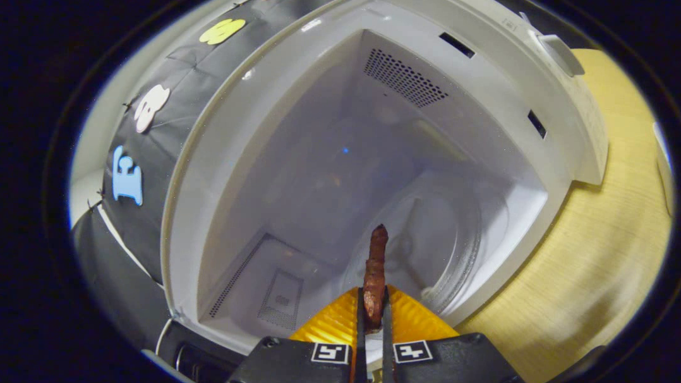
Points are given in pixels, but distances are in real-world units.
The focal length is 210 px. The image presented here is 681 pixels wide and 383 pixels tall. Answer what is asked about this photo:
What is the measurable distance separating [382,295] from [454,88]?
0.515 feet

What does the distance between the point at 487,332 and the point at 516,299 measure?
46mm

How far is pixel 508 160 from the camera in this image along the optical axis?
0.395 feet

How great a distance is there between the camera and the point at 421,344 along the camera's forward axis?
0.167 ft

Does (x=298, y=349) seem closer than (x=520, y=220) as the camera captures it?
Yes

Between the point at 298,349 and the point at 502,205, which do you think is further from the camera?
the point at 502,205

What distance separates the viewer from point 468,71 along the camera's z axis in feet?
0.264

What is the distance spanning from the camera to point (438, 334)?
0.197ft

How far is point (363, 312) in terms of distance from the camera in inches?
3.67

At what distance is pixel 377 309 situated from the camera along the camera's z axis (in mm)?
96

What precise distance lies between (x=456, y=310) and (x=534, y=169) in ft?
0.498

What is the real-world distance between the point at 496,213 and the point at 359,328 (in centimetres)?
17.2

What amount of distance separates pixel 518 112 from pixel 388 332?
16.2cm

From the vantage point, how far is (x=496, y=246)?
0.133m

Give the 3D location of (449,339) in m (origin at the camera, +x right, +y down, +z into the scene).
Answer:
(0.041, 0.066, 0.049)

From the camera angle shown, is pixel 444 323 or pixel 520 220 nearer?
pixel 444 323

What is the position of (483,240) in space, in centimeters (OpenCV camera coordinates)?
(13.4, 5.0, 14.9)

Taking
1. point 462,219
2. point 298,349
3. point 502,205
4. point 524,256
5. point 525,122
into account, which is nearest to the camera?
point 298,349

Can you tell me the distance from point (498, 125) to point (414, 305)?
0.143 m

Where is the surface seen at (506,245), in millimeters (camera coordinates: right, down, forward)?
(141, 50, 123)

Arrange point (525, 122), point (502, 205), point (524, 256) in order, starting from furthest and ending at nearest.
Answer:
point (502, 205)
point (524, 256)
point (525, 122)

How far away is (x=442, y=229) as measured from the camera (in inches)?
8.11

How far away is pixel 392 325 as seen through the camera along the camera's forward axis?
0.248ft
